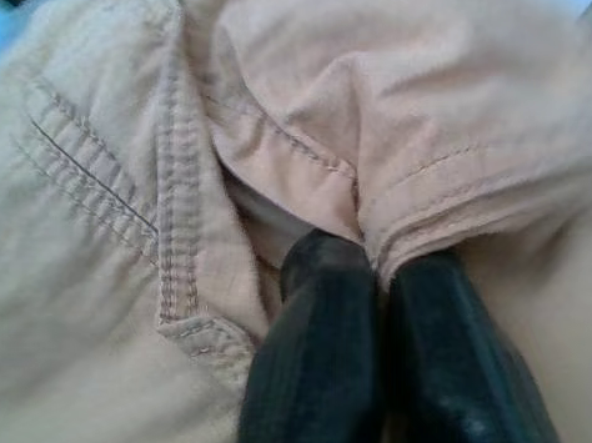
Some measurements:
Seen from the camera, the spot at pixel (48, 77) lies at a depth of 11.9 centimetres.
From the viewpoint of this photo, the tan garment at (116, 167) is 10.2 centimetres away.
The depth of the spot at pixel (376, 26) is 9.5 centimetres.
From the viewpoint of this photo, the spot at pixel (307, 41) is 9.7 centimetres away.
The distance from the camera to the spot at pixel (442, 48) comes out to 8.5 centimetres.
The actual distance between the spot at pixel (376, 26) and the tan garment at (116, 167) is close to 5.7 centimetres.
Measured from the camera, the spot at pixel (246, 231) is 9.7 centimetres away.
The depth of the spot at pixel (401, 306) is 6.6 centimetres.
